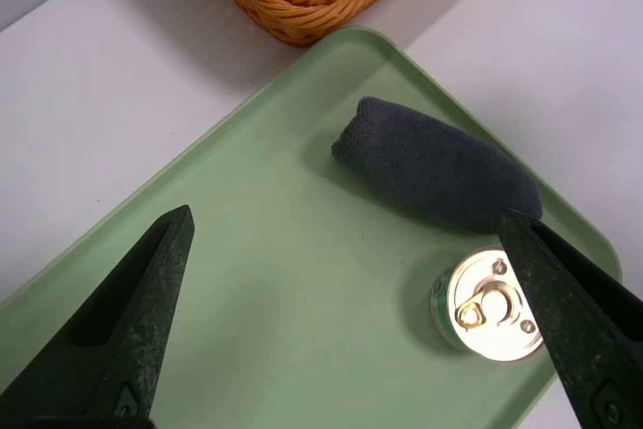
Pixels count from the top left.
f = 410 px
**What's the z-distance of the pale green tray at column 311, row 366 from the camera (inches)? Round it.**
The pale green tray at column 311, row 366 sits 10 inches from the camera.

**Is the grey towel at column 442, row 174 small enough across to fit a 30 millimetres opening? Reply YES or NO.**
NO

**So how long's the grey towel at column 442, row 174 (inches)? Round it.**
The longest side of the grey towel at column 442, row 174 is approximately 5 inches.

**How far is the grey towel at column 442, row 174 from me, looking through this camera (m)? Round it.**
Seen from the camera, the grey towel at column 442, row 174 lies at a depth of 0.24 metres.

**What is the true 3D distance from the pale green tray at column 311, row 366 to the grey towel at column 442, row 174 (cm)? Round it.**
As the crow flies, the pale green tray at column 311, row 366 to the grey towel at column 442, row 174 is 14 centimetres.

